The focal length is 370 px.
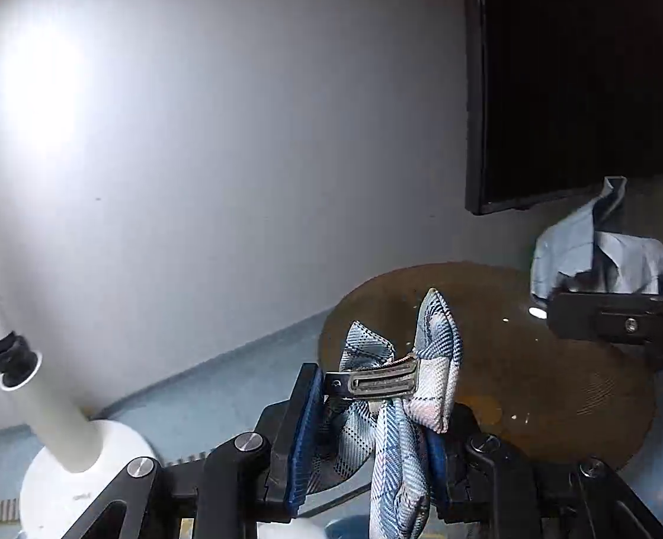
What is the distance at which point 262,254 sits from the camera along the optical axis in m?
0.389

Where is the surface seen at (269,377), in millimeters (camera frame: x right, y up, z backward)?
(-67, -113, -372)

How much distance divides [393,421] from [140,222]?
1.015 feet

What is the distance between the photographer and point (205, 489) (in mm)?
61

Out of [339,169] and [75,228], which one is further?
[339,169]

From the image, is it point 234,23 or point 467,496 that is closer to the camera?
point 467,496

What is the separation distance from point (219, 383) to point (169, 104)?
28.2 centimetres

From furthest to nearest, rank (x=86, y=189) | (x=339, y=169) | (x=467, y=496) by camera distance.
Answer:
(x=339, y=169)
(x=86, y=189)
(x=467, y=496)

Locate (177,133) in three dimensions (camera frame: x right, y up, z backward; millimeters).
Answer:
(-143, 124, -299)

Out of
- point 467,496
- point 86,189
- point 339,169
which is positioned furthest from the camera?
point 339,169

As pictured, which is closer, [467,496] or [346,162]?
[467,496]

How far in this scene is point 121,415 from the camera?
0.319m

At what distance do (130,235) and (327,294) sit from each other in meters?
0.243

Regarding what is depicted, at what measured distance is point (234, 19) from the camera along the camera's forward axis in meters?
0.276

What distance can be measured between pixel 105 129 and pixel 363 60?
271 millimetres

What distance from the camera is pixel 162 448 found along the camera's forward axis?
0.280m

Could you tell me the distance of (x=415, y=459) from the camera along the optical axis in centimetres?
7.6

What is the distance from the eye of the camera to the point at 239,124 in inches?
12.75

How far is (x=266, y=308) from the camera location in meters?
0.414

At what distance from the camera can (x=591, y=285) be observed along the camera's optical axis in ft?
0.351

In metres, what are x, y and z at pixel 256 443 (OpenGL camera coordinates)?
(-0.018, -0.040, -0.078)

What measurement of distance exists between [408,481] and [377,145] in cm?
38.5

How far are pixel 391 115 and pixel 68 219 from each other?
14.24 inches
